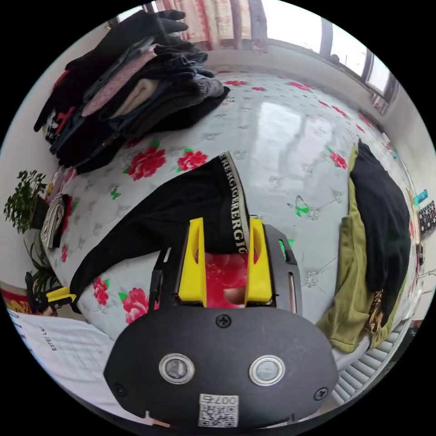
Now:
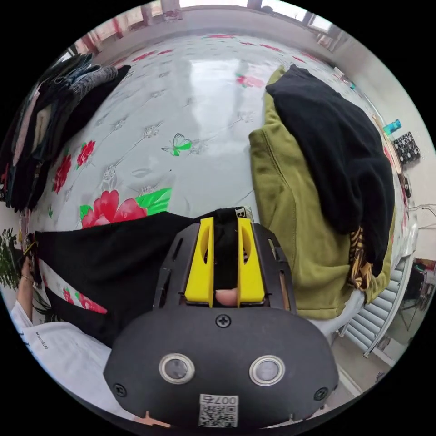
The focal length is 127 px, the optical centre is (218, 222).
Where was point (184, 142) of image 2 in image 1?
[303, 206]
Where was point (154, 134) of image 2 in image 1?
[280, 185]
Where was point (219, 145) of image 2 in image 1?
[324, 217]
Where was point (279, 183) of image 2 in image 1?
[351, 255]
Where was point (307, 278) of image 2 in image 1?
[351, 317]
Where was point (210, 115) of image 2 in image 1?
[318, 188]
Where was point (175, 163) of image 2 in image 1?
[298, 221]
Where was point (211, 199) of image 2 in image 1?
[316, 256]
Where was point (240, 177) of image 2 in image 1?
[332, 245]
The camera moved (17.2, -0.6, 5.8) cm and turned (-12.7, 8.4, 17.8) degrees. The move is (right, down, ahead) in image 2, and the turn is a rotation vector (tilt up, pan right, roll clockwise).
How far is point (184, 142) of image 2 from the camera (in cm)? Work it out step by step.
In image 1: (303, 206)
Lens distortion: too large to triangulate
Estimated depth ≈ 17.6 cm
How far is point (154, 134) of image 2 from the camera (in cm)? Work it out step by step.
In image 1: (280, 185)
Lens distortion: too large to triangulate
Estimated depth ≈ 17.7 cm
